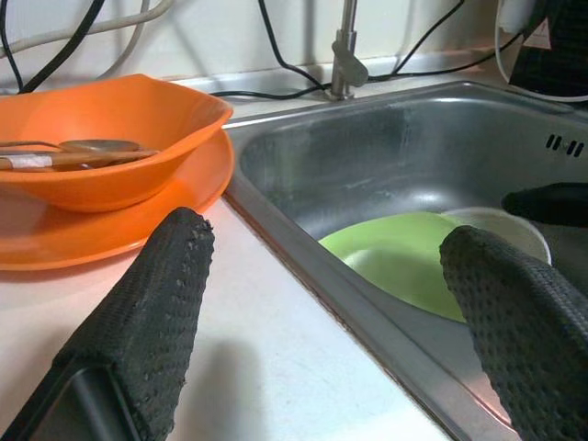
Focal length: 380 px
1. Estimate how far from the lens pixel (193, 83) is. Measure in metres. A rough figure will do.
0.46 m.
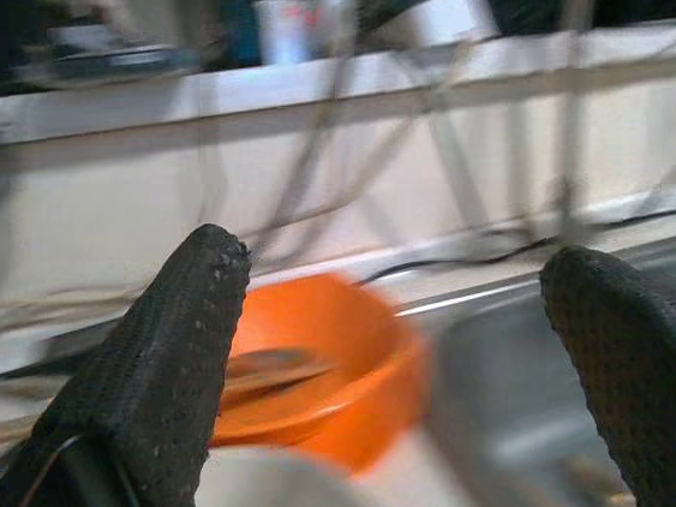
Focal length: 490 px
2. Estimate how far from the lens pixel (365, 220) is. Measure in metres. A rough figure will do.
0.52 m.
